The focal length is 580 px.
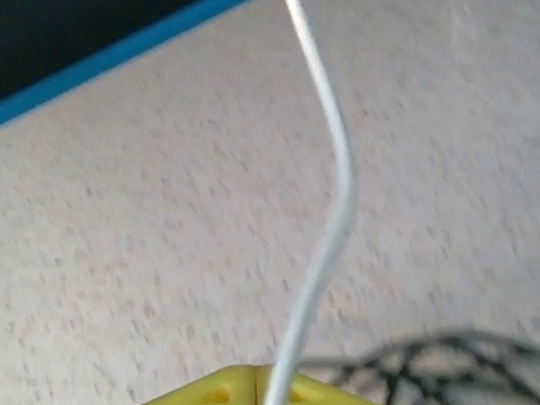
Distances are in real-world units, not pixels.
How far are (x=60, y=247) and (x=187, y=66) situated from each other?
0.195 metres

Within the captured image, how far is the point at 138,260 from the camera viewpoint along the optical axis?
0.312 meters

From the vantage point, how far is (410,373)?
22.7cm

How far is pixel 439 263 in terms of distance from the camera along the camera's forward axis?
0.861 feet

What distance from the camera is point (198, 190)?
344mm

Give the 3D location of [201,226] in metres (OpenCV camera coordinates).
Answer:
(-0.038, 0.013, 0.320)

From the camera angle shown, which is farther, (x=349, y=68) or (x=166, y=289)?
(x=349, y=68)

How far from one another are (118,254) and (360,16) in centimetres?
26.8

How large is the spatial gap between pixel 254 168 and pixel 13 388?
17.4 cm

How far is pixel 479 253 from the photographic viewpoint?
0.261 m

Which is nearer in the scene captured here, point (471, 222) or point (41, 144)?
point (471, 222)

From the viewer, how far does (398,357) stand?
23.4 centimetres

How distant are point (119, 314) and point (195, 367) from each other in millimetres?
56

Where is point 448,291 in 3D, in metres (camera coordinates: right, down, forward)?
(0.076, 0.038, 0.251)

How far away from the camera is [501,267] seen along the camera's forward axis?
25.3 cm

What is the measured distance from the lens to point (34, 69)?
53.5 cm

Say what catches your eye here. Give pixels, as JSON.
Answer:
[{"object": "white cable", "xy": [339, 222]}]

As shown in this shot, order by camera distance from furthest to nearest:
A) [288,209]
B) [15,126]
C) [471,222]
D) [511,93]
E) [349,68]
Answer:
[15,126] → [349,68] → [511,93] → [288,209] → [471,222]
